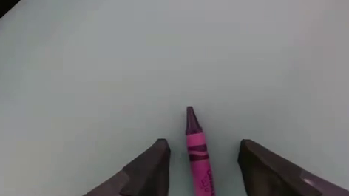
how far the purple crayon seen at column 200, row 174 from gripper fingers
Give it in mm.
12 millimetres

